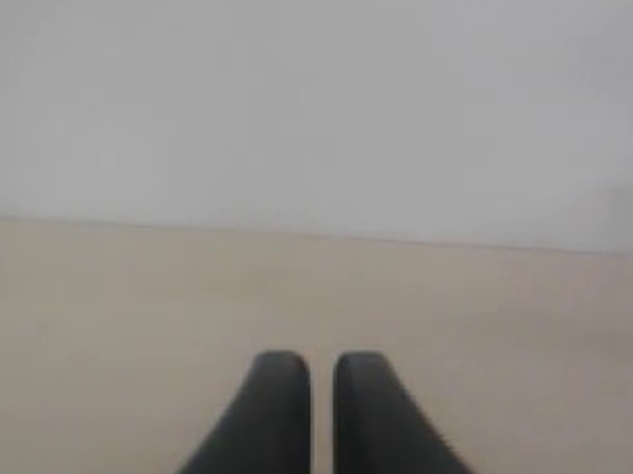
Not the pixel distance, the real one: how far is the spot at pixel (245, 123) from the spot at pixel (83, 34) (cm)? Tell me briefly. They're about 11.0cm apart.
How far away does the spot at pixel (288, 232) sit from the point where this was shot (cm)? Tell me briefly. The spot at pixel (288, 232) sits about 66.2cm away.
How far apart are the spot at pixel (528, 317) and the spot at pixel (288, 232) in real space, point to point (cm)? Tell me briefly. I get 17.1cm.
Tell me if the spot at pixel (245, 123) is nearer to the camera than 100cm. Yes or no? yes
